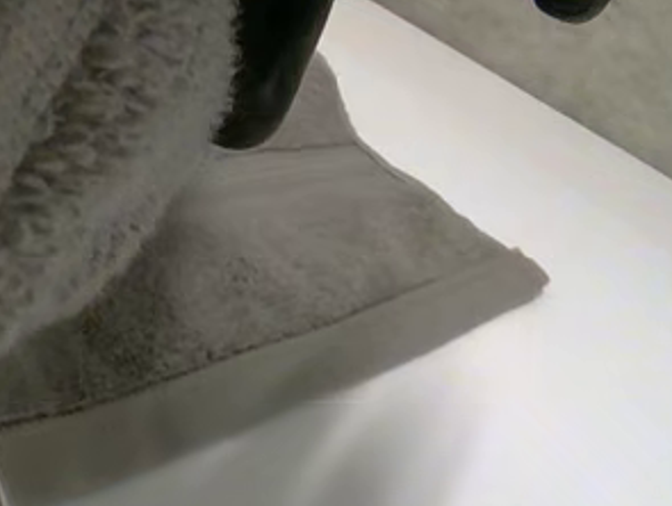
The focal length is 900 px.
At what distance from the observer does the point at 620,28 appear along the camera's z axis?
2.159ft

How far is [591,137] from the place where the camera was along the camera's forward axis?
667mm

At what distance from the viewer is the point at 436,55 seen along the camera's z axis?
0.670 metres

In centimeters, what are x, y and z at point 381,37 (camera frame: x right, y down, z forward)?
(3.2, -15.5, 65.0)

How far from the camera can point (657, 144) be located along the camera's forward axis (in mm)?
674

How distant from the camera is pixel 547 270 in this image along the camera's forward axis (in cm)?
46.9

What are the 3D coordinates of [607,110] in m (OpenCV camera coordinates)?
(0.195, -0.105, 0.679)

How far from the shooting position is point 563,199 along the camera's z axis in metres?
0.551

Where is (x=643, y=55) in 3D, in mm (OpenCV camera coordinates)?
(215, -140, 658)

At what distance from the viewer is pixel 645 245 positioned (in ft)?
1.810

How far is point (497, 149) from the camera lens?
572 millimetres

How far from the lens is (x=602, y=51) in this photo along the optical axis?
0.667 meters
